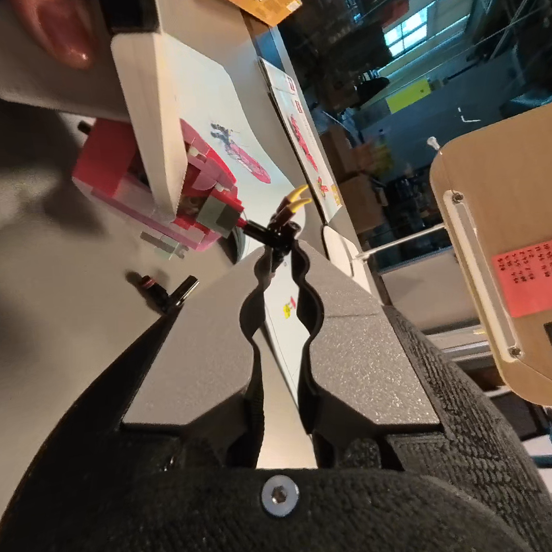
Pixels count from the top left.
How far back from the lens is the point at 64,195? Say it as you would aloud. -> Fifteen centimetres
Is the point at 5,6 further back in the scene than the point at 427,209? (yes/no) -> No
Which is at a greater distance from the camera, the point at 504,39 or the point at 365,286? -> The point at 504,39
